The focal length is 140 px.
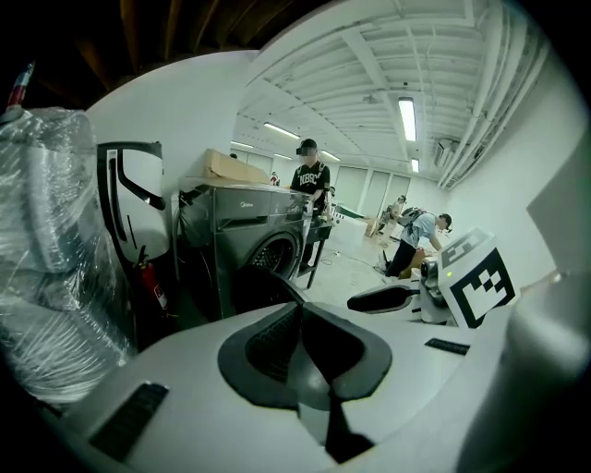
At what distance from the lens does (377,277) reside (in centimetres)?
212.3

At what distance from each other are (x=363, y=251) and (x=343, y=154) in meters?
3.745

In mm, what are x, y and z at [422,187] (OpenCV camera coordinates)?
(4408, -1631, 3741)

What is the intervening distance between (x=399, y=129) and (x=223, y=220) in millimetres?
3152

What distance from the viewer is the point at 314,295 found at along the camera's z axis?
151.0cm

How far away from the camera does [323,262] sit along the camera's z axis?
2.299 meters

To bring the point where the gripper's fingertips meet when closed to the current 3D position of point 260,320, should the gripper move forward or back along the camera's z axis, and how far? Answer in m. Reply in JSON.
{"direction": "back", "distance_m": 0.032}

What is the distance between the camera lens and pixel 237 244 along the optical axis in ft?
1.473

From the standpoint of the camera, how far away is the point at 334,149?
14.424 ft

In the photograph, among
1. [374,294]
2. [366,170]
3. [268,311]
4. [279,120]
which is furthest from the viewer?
[366,170]

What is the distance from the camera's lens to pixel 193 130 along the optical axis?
99.5 cm

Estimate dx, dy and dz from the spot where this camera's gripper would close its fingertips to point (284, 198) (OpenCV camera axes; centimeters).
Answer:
(-5.3, -20.2, 44.3)

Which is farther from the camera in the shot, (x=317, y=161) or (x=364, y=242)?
(x=364, y=242)

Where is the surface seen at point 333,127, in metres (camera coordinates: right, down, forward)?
(0.951, -2.722, 2.944)

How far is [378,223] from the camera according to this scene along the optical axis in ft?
14.367

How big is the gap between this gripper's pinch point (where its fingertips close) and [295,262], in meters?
0.773

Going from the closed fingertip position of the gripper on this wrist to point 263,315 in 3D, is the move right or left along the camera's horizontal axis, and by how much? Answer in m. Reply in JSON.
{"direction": "left", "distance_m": 0.029}

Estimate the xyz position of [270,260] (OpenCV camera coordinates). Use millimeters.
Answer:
(-163, 165, 855)

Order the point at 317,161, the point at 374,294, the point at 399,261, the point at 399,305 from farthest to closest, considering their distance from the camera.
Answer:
the point at 399,261
the point at 317,161
the point at 374,294
the point at 399,305

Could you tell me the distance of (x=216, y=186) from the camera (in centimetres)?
34.4

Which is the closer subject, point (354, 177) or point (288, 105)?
point (288, 105)

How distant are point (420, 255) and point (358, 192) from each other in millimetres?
3799

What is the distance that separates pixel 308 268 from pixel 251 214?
1.131m

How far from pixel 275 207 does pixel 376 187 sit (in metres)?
5.435

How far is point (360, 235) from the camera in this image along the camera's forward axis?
3.246m

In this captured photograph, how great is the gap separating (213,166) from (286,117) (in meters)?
3.351

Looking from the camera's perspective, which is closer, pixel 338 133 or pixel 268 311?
pixel 268 311
